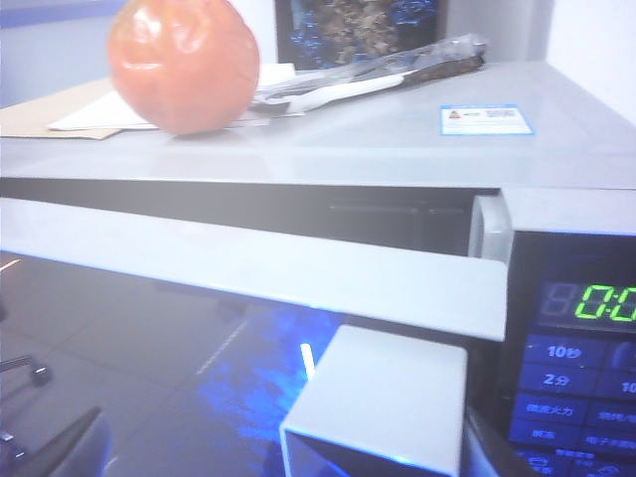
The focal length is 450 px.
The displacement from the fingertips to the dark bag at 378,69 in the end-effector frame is 4.5 centimetres right, 0.8 centimetres up and 30.7 centimetres forward.
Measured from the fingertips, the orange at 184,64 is 18.0 centimetres away.
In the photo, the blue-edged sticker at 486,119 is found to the right of the gripper.
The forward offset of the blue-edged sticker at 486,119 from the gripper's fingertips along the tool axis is 20.5 centimetres.
